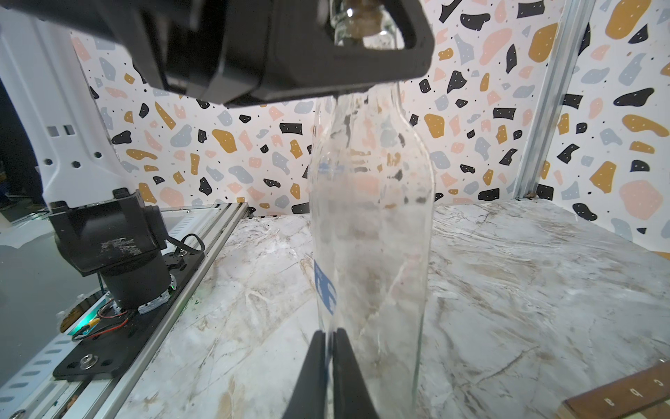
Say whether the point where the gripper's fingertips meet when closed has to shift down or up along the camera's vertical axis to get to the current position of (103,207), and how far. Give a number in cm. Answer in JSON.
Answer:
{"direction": "up", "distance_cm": 5.1}

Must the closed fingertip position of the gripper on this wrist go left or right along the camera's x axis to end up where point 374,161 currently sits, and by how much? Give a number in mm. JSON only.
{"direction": "right", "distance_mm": 19}

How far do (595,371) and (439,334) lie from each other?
13.5 cm

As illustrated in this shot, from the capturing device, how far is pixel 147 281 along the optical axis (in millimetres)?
292

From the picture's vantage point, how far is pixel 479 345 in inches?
9.79

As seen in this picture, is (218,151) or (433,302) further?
(218,151)

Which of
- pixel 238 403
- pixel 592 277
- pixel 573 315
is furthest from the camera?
pixel 592 277

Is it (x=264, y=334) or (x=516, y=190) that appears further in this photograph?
(x=516, y=190)

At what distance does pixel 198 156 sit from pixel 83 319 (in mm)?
363

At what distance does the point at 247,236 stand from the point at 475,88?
1.884 feet

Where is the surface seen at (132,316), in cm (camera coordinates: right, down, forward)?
(-24.5, 12.5, 29.0)

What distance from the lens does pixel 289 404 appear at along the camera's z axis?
0.201 feet

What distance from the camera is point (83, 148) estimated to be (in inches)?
8.98

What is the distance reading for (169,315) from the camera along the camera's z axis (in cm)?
30.5

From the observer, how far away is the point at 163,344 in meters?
0.270

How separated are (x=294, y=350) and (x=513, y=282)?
0.304 meters

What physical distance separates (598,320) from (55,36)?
60.9 centimetres

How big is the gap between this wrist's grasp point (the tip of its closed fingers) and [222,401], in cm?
19.5

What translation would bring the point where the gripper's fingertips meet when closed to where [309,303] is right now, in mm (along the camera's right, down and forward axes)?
(-29, 67, 216)

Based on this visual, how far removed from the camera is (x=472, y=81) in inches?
20.24

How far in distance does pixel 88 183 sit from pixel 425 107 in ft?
1.902

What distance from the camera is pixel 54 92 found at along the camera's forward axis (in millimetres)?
210

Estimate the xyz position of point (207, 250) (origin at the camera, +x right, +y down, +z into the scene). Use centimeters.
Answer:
(-22.6, 7.2, 43.0)

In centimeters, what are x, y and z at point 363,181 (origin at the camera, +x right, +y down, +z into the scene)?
(1.5, -1.1, 10.5)

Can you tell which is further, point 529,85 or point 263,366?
point 529,85

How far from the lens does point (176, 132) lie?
546mm

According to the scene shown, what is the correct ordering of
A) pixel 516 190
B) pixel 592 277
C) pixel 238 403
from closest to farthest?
1. pixel 238 403
2. pixel 592 277
3. pixel 516 190
